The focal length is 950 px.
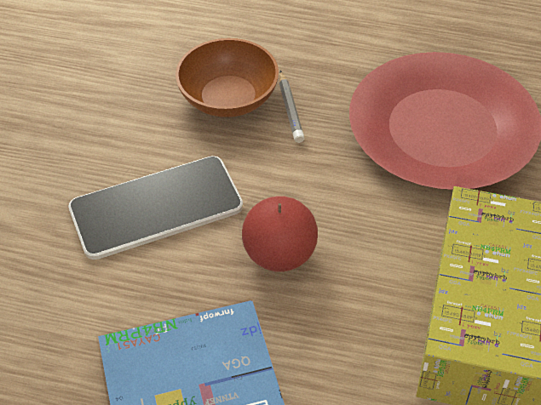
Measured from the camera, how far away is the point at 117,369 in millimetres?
764

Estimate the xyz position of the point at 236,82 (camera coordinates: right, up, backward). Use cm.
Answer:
(-3.5, 12.4, -98.5)

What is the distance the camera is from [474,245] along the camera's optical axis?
77.2cm

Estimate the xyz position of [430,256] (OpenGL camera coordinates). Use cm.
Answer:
(14.3, -4.8, -84.8)

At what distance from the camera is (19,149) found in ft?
3.07

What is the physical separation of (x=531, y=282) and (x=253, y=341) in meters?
0.23

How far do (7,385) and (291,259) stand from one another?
0.25 m

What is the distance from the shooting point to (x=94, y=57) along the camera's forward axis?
101.8 centimetres

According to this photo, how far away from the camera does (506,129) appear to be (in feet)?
3.07

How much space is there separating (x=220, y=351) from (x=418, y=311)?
0.17 meters

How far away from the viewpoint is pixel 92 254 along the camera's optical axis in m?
0.84

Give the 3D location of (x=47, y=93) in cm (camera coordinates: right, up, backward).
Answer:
(-23.0, 11.3, -98.4)

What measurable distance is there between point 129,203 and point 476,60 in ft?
1.27

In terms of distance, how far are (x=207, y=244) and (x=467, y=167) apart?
0.26 m

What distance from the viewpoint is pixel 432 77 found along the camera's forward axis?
38.59 inches

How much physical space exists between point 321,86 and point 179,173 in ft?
0.62

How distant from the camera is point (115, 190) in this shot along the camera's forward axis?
889 millimetres

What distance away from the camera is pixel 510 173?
0.88m
